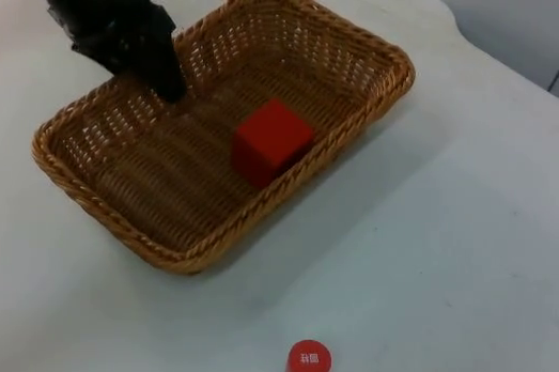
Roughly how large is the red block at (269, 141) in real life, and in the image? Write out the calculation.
Physical size ≈ 6.8 cm
Endpoints: (239, 172), (296, 115)
Size in pixels = √((296 - 239)² + (172 - 115)²) = 81 px
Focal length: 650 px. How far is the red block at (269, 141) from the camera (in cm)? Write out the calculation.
Depth = focal length · physical size / size in pixels = 650 · 6.8 / 81 = 54.6 cm
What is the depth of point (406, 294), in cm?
52.6
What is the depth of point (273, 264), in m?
0.54
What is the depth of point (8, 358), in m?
0.50
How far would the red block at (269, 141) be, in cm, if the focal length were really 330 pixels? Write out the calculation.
Depth = focal length · physical size / size in pixels = 330 · 6.8 / 81 = 27.7 cm
